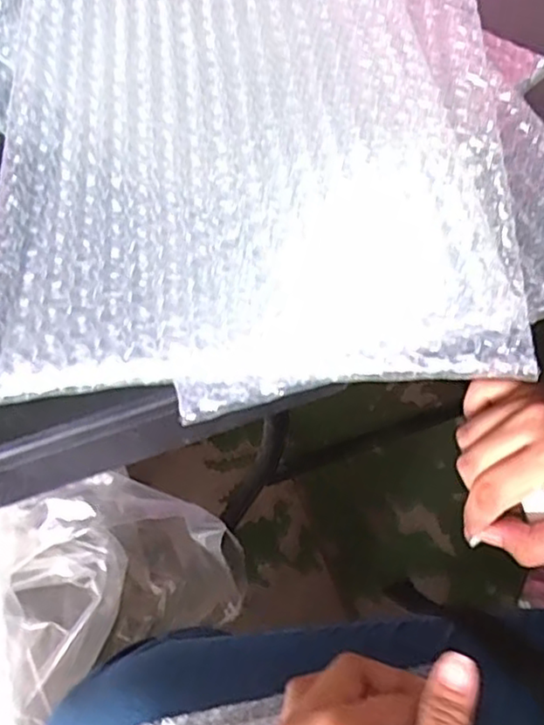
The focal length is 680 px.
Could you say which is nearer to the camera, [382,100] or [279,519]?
[382,100]

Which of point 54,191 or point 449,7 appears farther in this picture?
point 449,7

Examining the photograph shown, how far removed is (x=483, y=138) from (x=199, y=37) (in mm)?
144

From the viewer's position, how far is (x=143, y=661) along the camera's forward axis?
1.461 feet

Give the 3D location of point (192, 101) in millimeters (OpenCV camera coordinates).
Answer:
(-34, -114, 299)

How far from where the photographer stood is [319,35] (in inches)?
12.16

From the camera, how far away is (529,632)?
15.92 inches

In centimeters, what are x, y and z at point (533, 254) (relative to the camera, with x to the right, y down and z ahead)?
(10.0, -4.1, 25.8)

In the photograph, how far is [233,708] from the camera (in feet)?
1.23

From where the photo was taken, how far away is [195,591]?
0.83m

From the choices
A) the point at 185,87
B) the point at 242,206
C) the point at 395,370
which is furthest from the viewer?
the point at 185,87

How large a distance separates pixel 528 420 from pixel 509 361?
121mm

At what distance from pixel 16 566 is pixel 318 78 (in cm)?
50.1

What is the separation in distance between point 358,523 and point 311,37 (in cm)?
77.8

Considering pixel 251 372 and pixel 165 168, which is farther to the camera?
pixel 165 168

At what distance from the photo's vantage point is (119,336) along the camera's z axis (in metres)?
0.23

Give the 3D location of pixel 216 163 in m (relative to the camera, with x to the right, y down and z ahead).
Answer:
(-0.022, -0.080, 0.276)

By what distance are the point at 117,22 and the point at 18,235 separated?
138 millimetres

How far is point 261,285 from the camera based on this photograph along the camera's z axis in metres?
0.24

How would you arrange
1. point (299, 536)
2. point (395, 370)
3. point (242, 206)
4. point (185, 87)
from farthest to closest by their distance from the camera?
point (299, 536)
point (185, 87)
point (242, 206)
point (395, 370)

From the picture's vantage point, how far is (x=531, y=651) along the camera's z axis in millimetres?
387

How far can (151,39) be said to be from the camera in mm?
328

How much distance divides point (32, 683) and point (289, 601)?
0.45 meters
